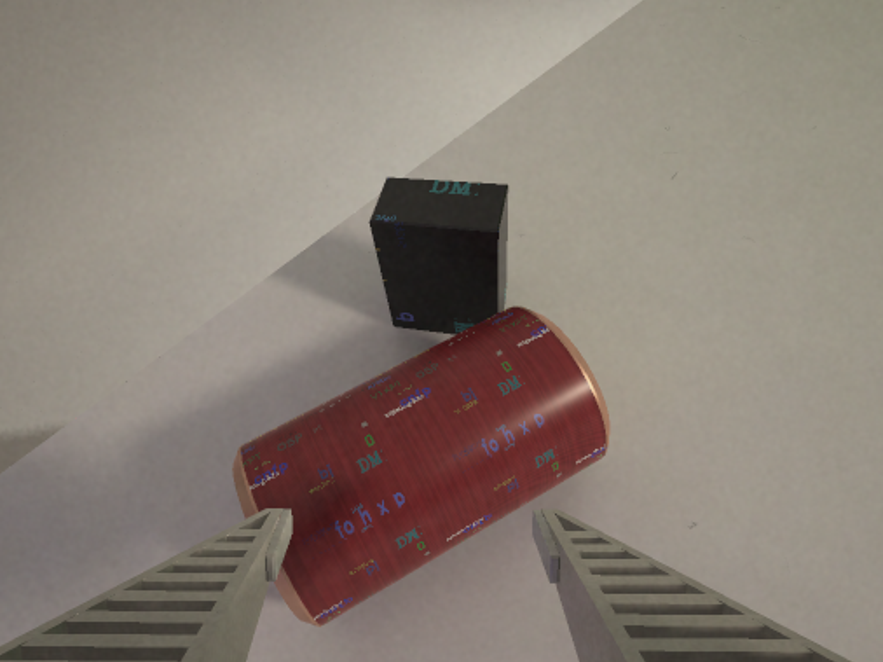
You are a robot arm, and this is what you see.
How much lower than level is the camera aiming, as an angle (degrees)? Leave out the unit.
54
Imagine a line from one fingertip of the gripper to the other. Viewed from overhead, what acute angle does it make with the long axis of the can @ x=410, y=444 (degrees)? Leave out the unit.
28
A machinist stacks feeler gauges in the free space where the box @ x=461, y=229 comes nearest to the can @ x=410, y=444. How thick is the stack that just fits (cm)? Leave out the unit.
1.5
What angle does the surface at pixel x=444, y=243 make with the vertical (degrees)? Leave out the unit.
0
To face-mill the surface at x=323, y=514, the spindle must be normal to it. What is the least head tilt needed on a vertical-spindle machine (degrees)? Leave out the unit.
27
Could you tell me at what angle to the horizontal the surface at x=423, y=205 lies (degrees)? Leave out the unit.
0
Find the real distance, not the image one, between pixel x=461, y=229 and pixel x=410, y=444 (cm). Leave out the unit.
8.9
